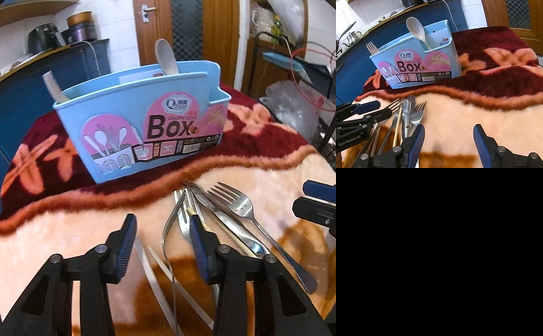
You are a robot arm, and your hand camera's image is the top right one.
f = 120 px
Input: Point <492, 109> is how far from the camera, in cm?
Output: 14 cm
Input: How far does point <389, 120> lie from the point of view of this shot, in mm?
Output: 205 mm
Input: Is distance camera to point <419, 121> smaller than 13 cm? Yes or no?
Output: no
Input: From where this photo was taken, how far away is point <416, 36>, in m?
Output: 0.23 m
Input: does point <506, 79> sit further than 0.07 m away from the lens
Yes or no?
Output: yes
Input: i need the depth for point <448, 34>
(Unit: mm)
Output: 227 mm
